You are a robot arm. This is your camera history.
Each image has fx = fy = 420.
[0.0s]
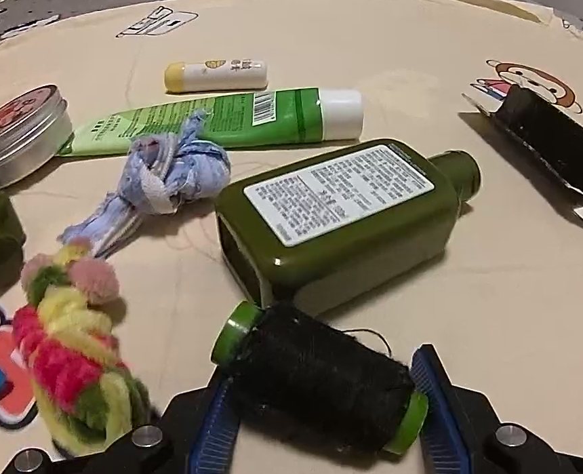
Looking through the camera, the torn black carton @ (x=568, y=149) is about 172 millimetres away.
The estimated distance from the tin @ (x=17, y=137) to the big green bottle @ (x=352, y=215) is 167 millimetres.
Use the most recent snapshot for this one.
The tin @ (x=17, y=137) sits 171 millimetres from the camera.
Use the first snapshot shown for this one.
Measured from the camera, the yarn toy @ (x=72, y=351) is 95 millimetres away.
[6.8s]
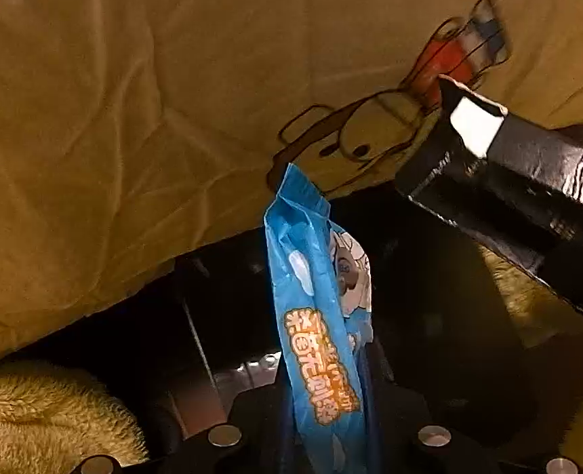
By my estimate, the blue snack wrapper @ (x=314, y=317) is 99 millimetres from the camera.
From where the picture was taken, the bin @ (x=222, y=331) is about 226 millimetres away.
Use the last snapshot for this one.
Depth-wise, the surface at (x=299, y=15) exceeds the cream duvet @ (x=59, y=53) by 22 millimetres.
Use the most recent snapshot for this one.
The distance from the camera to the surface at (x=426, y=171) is 133 millimetres.
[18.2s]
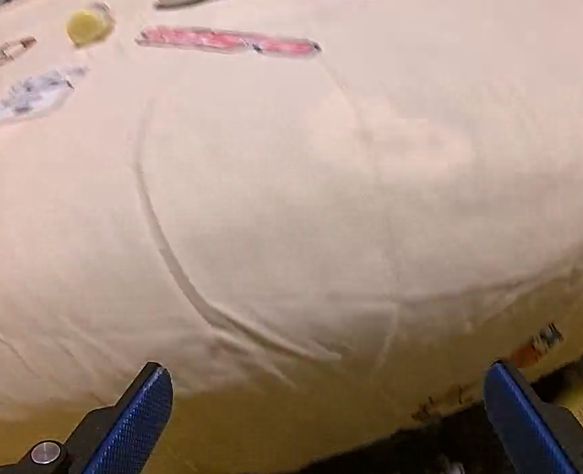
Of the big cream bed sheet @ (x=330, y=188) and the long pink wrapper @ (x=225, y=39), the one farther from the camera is the long pink wrapper.
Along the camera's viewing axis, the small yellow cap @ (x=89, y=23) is 278 millimetres out.
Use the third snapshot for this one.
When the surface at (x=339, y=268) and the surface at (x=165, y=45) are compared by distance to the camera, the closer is the surface at (x=339, y=268).
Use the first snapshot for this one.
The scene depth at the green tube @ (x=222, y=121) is 204 millimetres.
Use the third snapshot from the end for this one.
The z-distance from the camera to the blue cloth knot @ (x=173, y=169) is 158 millimetres.
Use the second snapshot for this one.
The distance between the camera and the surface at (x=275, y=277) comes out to 105 millimetres.
